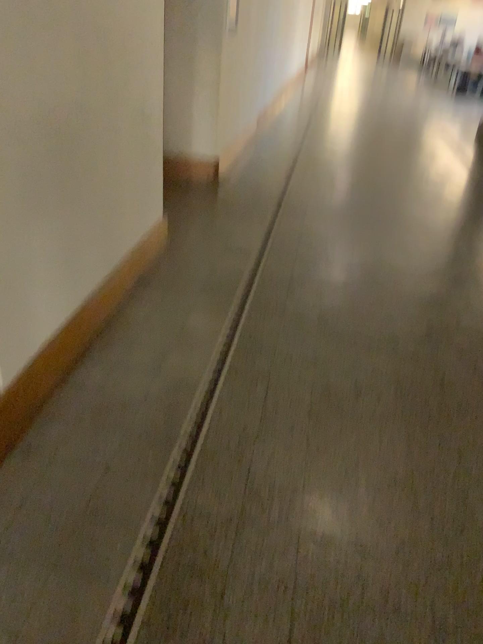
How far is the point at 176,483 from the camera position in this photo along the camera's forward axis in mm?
1869

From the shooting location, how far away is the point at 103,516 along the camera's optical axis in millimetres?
1725

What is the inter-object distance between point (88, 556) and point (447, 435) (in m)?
1.45

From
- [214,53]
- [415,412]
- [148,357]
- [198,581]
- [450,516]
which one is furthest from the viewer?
[214,53]

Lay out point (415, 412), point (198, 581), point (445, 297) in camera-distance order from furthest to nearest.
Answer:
point (445, 297) > point (415, 412) > point (198, 581)

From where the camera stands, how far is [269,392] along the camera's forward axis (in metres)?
2.34

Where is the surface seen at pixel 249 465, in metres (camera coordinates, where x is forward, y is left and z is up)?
(1.96, -0.03, -0.55)

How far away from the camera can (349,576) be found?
1608 millimetres

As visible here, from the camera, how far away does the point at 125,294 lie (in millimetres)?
2955

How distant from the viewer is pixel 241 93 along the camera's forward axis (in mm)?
4898

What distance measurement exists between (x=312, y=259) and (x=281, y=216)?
0.69 m

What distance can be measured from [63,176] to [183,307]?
41.3 inches

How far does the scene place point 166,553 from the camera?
163 centimetres

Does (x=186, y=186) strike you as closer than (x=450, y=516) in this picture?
No

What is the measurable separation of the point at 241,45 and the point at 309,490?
408 centimetres

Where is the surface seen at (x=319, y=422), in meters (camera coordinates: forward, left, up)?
(2.20, -0.33, -0.44)

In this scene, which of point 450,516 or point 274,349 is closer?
point 450,516

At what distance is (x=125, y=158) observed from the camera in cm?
276

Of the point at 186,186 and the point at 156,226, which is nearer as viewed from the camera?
the point at 156,226

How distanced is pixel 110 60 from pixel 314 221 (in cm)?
210

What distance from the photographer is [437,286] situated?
338cm

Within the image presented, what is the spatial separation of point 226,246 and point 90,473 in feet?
6.94

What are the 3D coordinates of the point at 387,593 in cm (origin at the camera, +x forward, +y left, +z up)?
(157, -43, -82)
